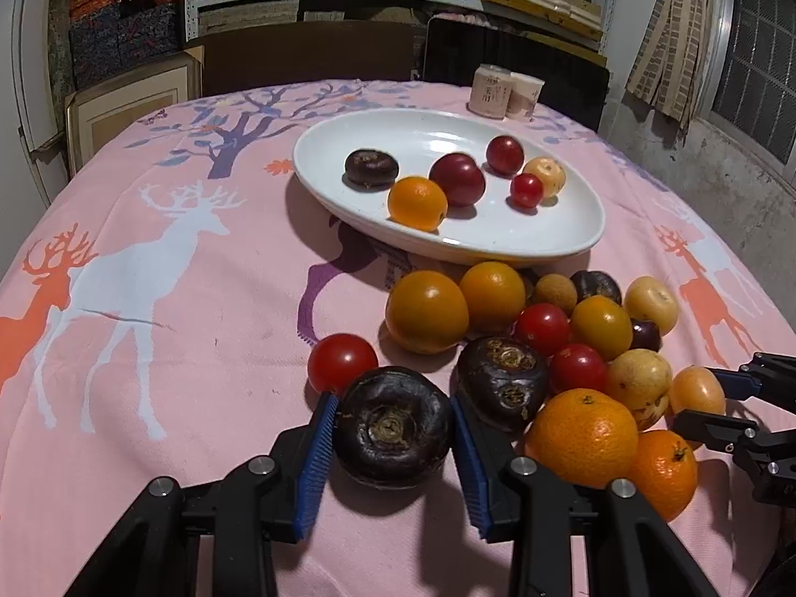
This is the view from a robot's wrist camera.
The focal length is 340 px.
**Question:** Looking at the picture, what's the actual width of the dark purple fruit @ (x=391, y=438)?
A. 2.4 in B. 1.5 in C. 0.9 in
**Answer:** B

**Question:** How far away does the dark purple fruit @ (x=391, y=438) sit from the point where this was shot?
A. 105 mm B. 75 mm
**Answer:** A

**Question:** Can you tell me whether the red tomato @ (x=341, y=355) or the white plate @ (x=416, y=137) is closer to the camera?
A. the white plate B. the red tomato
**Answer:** B

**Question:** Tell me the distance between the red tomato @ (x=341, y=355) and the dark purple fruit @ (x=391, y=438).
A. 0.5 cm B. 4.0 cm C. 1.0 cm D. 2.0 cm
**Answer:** B

